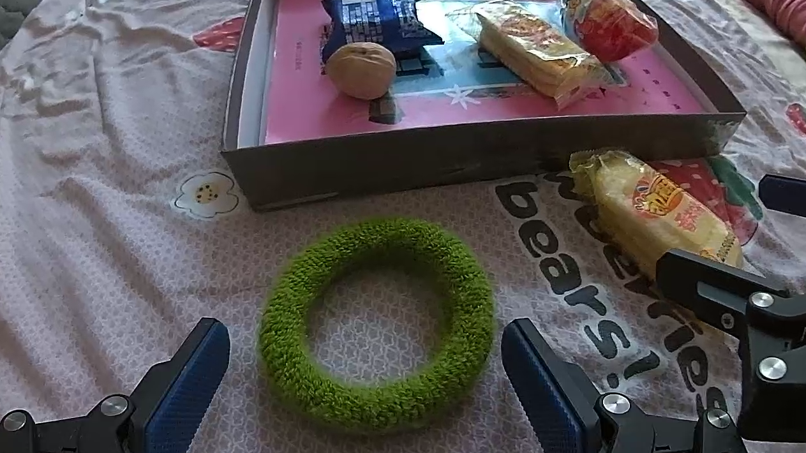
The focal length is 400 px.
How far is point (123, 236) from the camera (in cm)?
15.6
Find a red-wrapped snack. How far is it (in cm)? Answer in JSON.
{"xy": [609, 20], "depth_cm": 18.8}
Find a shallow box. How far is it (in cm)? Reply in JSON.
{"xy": [440, 162], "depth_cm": 16.2}
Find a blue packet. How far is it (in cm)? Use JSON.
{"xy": [379, 18], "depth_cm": 21.1}
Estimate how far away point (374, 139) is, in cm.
14.8
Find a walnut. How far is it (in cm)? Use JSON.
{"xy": [361, 71], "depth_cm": 18.4}
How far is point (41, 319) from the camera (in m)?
0.12
